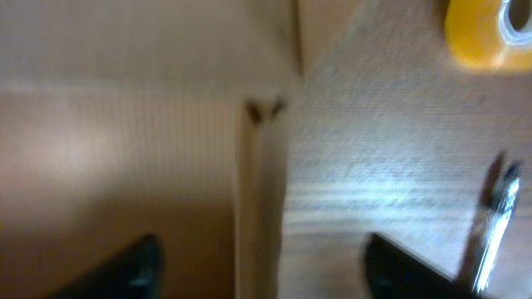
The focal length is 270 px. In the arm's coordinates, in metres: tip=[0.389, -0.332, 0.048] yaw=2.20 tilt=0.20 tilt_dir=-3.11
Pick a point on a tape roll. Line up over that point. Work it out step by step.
Tape roll: at (488, 24)
Going straight down, the gripper lands at: (253, 183)
Error right in the image ≈ 0.103 m
Error up in the image ≈ 0.080 m
Image right, in the arm's axes = (cos(yaw), sin(yaw)) = (cos(2.20), sin(2.20)) = (-0.589, 0.808)
Image up, in the arm's axes = (-sin(yaw), cos(yaw)) = (-0.808, -0.589)
Move = error right × image right + error up × image up = 0.103 × (-0.589, 0.808) + 0.080 × (-0.808, -0.589) = (-0.125, 0.036) m
Goal = tip + move = (0.389, -0.332) + (-0.125, 0.036) = (0.264, -0.296) m
Distance to move = √((-0.125)² + 0.036²) = 0.130 m
Lined up before the move (within 0.02 m)? 0.130 ≥ 0.02, so no
